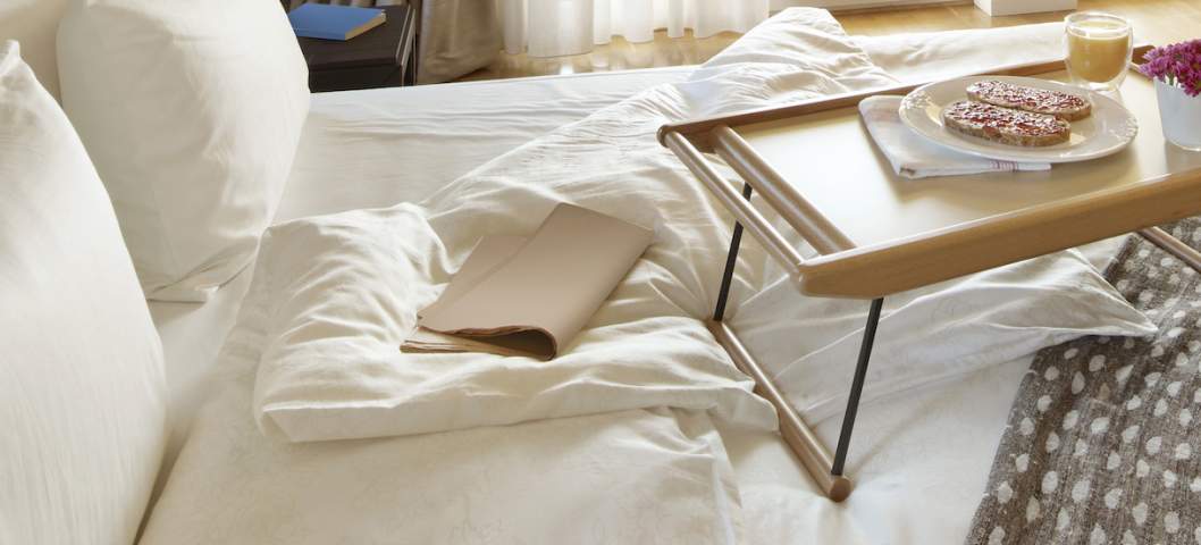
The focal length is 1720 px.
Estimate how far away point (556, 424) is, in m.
1.658
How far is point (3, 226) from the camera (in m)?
1.483
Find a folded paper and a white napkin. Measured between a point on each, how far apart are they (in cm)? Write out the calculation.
Folded paper: at (531, 286), depth ~ 191.6 cm
White napkin: at (922, 149), depth ~ 193.4 cm
Offset in the image plane ~ 46.4 cm
Depth offset = 193.4 - 191.6 = 1.8 cm
Straight-line distance = sqrt(offset in the image plane**2 + depth offset**2) = sqrt(46.4**2 + 1.8**2) = 46.4 cm
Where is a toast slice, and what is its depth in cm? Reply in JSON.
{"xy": [1031, 100], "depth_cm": 201.2}
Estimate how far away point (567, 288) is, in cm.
190.5
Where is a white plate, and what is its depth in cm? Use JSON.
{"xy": [1078, 148], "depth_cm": 191.4}
